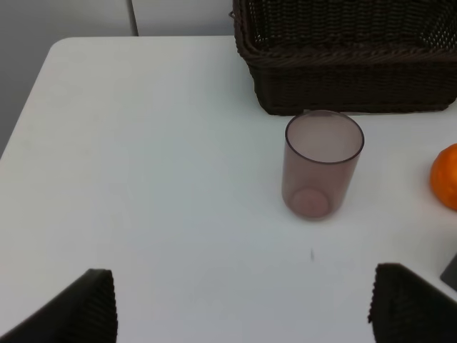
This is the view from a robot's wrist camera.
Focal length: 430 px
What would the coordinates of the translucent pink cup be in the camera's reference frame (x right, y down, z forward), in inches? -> (3.4, -1.3, 16.0)
